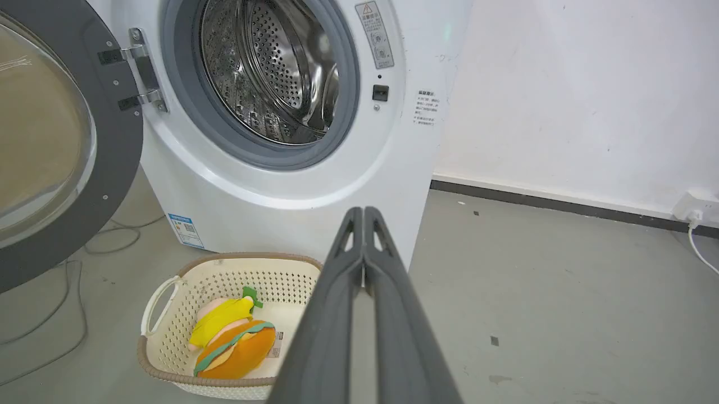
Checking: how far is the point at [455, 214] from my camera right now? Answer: 95.6 centimetres
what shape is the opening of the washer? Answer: round
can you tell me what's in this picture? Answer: a gripper points toward a white front-loading washing machine with its door open, and a basket holding colorful soft toys sits on the grey floor in front of it.
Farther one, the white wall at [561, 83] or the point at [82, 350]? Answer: the white wall at [561, 83]
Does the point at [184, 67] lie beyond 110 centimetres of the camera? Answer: no
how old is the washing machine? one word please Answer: unknown
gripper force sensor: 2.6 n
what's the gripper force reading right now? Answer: 2.6 n
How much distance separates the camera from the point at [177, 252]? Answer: 75.7 centimetres
